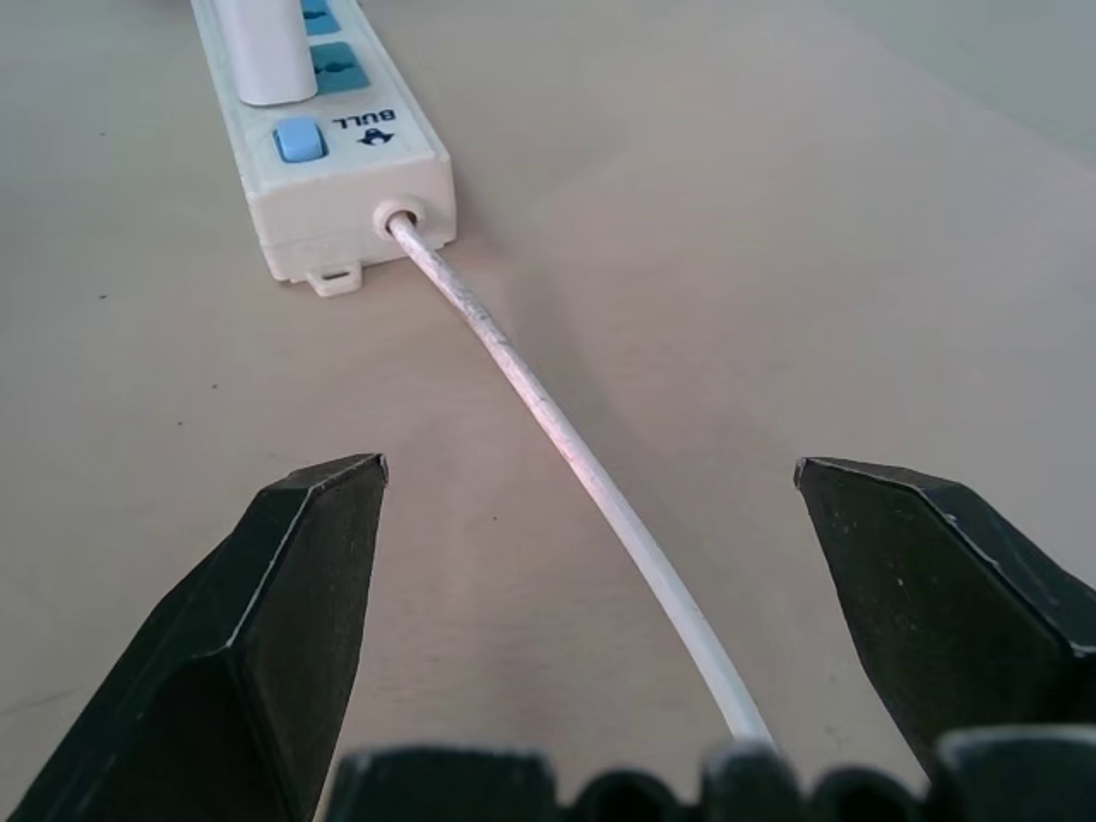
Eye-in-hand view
From the image, the width of the pale blue switch at (x=298, y=137) is estimated at 1.2 cm.
Along the camera's viewing axis, the pale blue switch at (x=298, y=137) is 18.8 cm out.
